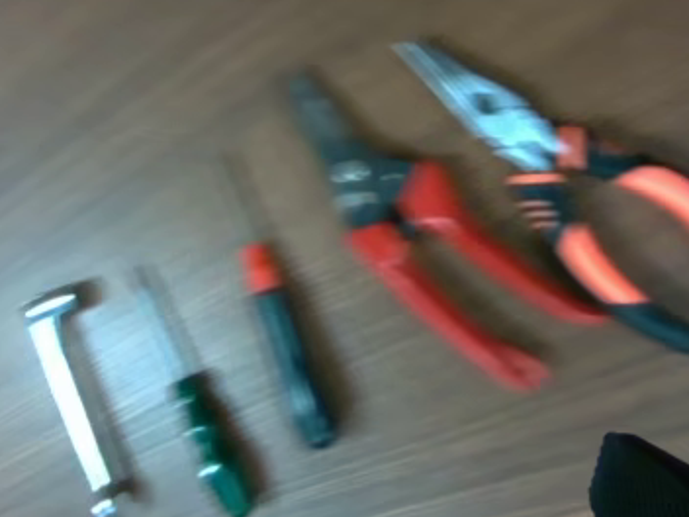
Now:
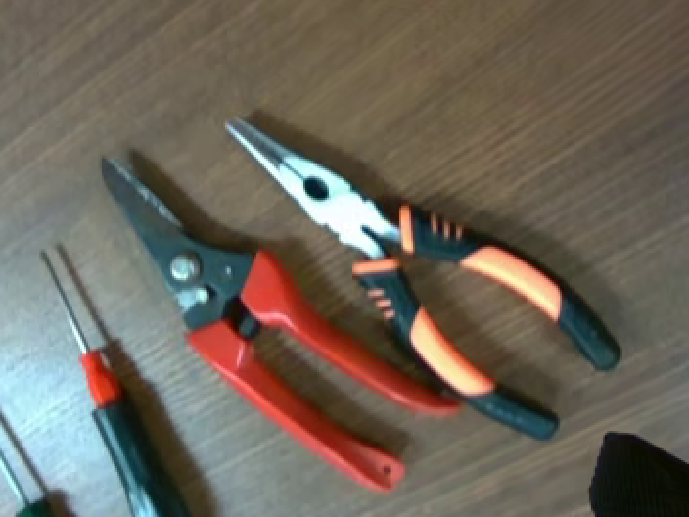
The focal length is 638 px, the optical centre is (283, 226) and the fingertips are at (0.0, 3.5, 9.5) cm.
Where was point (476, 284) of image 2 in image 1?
[637, 203]
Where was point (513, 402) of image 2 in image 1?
[663, 316]
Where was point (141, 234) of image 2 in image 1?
[310, 142]
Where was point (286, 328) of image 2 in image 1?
[443, 231]
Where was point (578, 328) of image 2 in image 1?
out of view
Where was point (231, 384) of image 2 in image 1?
[383, 283]
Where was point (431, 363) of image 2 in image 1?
[584, 272]
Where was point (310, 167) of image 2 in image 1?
[480, 85]
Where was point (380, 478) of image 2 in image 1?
[521, 377]
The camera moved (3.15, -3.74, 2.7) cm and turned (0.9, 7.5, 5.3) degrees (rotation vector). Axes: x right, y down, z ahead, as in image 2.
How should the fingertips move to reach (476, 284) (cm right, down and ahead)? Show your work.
Match in image 1: (637, 203)
Lens distortion: small
With the camera's turn undone = (637, 203) rotated by (-0.9, -7.5, -5.3) degrees = (532, 187)
Parallax in y = 187 - 284 = -97 px
Pixels from centre = 187 - 226 = -39 px
Depth = (focal length * move down - pixels from centre * move ahead) / parallax = (638 * (-3.74) - (-39) * 2.7) / (-97) = (-2386.12 - (-105.3)) / (-97) = -2280.82 / (-97) = 23.5 cm
Right of the camera = (x - centre x) * depth / focal length = (476 - 283) * 23.5 / 638 = 7.1 cm
Down from the camera = (y - centre y) * depth / focal length = (284 - 226) * 23.5 / 638 = 2.1 cm
From the fingertips = (right, down, depth) - fingertips = (7.1, 2.1, 23.5) - (0.0, 3.5, 9.5) = (7.1, -1.4, 14.0) cm
Is that point where the fingertips would close? no
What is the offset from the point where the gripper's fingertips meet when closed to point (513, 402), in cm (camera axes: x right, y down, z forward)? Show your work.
Match in image 1: (663, 316)
Lens distortion: small
With the camera's turn undone = (663, 316) rotated by (-0.9, -7.5, -5.3) degrees = (565, 290)
Parallax in y = 290 - 402 = -112 px
Pixels from centre = 290 - 226 = 64 px
Depth = (focal length * move down - pixels from centre * move ahead) / parallax = (638 * (-3.74) - 64 * 2.7) / (-112) = (-2386.12 - 172.8) / (-112) = -2558.92 / (-112) = 22.8 cm
Right of the camera = (x - centre x) * depth / focal length = (513 - 283) * 22.8 / 638 = 8.2 cm
Down from the camera = (y - centre y) * depth / focal length = (402 - 226) * 22.8 / 638 = 6.3 cm
From the fingertips = (right, down, depth) - fingertips = (8.2, 6.3, 22.8) - (0.0, 3.5, 9.5) = (8.2, 2.8, 13.3) cm
Is that point where the fingertips would close? no
